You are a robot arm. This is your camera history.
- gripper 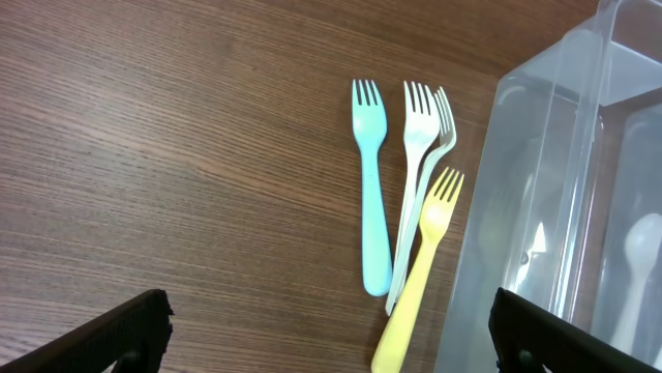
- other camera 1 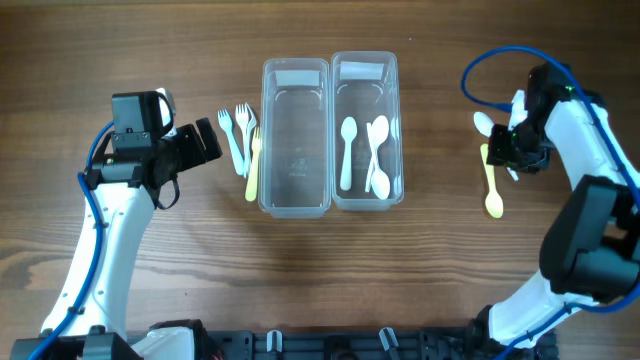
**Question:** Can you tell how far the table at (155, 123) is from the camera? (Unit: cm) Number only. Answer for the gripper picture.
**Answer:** 22.1

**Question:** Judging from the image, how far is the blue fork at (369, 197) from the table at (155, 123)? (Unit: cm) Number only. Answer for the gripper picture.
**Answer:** 15.4

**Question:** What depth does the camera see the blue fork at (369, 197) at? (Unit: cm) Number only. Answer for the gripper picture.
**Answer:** 24.4

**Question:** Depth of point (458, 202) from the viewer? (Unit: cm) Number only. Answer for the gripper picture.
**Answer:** 26.5

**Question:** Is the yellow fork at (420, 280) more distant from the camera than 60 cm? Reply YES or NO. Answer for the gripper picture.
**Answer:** NO

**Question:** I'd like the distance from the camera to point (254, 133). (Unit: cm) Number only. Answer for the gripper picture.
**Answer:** 23.4

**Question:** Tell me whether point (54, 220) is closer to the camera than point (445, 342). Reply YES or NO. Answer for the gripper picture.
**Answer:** YES

